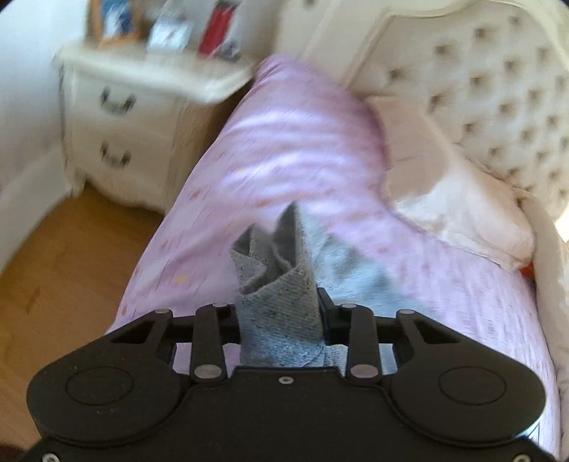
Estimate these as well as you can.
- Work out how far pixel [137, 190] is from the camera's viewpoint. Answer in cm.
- About 69.3cm.
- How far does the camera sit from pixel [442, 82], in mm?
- About 627mm.
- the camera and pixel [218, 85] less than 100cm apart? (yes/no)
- Yes.
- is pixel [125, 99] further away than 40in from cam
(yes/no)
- No.
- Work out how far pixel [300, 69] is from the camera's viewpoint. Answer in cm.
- About 66.8cm.
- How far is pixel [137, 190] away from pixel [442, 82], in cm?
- About 98.8cm.
